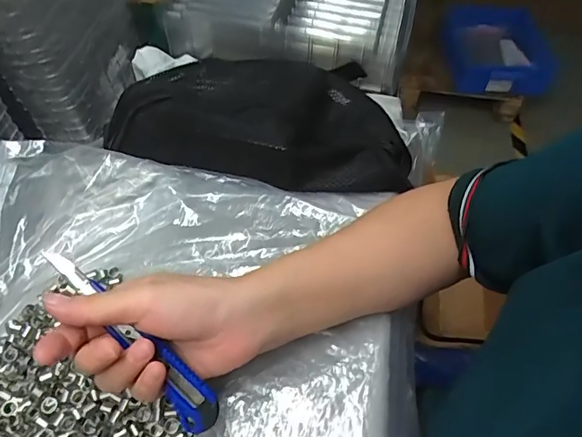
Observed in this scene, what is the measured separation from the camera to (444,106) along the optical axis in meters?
1.562

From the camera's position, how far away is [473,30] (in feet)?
4.985

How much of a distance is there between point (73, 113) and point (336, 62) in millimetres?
274

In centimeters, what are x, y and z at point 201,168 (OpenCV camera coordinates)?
(-8.5, -4.7, 44.6)

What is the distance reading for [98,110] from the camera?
456mm

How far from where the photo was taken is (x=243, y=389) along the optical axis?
0.337 metres

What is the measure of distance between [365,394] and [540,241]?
0.157m

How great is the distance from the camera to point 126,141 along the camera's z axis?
440 millimetres

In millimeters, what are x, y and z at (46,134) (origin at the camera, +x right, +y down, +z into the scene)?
(-233, -80, 445)

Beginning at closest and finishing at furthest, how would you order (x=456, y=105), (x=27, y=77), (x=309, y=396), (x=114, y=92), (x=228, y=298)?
(x=228, y=298) < (x=309, y=396) < (x=27, y=77) < (x=114, y=92) < (x=456, y=105)

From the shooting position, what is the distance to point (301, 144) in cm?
42.0

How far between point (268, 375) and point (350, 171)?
19.4cm

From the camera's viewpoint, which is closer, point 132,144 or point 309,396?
point 309,396

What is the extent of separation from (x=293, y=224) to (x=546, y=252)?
0.676 ft

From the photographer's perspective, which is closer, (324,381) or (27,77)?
(324,381)

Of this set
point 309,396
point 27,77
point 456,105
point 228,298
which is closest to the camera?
point 228,298

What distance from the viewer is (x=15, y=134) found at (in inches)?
16.29

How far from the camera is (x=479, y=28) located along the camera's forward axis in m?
1.538

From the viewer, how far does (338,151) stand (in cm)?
42.9

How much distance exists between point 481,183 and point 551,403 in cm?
16.3

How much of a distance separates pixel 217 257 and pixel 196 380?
13.6cm

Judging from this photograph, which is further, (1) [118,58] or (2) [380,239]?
(1) [118,58]

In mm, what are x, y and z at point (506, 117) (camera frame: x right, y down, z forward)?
(696, -327, 1511)
